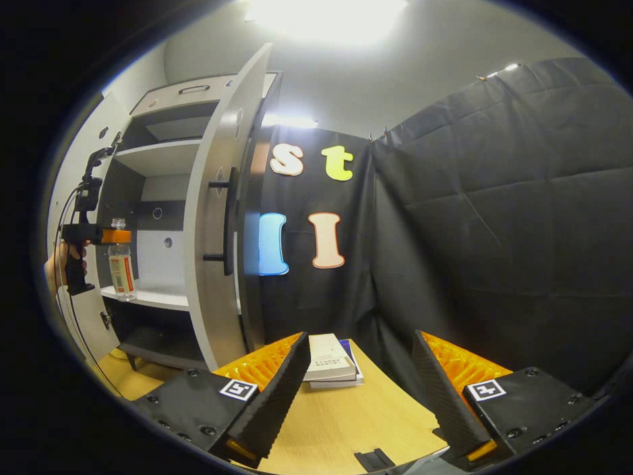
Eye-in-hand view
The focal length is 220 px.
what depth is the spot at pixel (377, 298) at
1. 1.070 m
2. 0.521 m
1.
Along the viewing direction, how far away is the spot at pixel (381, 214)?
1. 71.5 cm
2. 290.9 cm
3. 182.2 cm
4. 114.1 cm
4.
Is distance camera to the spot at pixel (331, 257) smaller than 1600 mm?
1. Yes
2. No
1.
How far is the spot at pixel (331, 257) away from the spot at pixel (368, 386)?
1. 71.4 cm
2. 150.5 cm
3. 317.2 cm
1.
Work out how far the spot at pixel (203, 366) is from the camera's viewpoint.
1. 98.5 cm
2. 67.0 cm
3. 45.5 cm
3.
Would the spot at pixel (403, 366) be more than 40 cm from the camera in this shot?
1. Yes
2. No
1.
